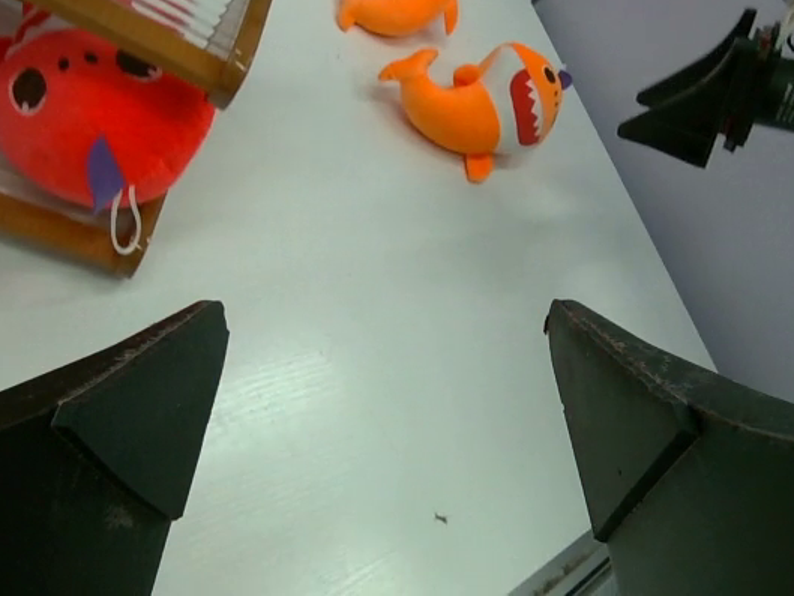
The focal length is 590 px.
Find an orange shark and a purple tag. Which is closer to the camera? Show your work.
Orange shark: at (500, 104), depth ≈ 61.4 cm
Purple tag: at (107, 182), depth ≈ 29.2 cm
Compare the depths: 29.2 < 61.4
Answer: purple tag
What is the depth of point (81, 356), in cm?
33.8
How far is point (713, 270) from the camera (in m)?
0.840
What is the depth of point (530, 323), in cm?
59.3
